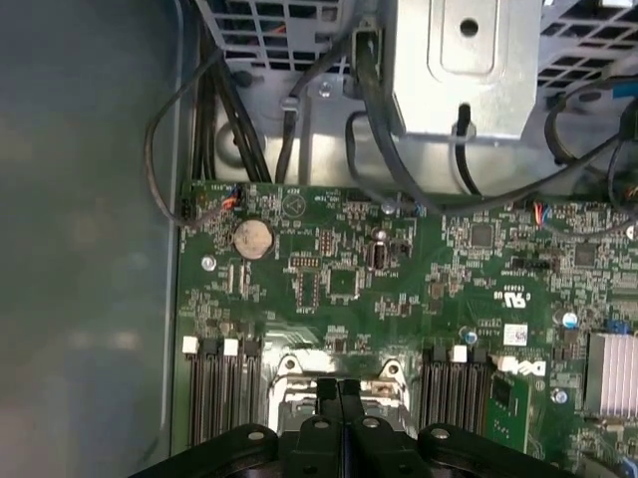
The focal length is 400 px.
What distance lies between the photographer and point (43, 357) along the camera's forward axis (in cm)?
10.3

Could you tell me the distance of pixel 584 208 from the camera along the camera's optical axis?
21.4cm

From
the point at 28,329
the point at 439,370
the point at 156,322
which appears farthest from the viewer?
the point at 439,370

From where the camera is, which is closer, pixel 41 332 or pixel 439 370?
pixel 41 332

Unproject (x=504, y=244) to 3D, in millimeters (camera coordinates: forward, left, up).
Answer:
(214, -102, -1)

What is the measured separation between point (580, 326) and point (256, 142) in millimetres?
205

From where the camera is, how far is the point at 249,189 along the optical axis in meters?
0.21

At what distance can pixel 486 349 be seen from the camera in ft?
0.69

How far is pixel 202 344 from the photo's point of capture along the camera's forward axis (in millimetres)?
198

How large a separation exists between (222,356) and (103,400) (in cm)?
7.1

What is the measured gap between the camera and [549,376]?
0.21m

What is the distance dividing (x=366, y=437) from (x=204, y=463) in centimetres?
4.1

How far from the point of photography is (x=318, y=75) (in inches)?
8.26

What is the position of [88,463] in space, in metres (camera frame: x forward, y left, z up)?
(0.135, 0.079, -0.076)

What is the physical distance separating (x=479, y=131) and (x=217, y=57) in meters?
0.14

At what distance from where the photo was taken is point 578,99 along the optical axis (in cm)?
22.7

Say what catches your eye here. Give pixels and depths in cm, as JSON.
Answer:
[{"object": "motherboard", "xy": [339, 289], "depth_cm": 21.3}]

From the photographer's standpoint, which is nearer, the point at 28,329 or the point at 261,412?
the point at 28,329
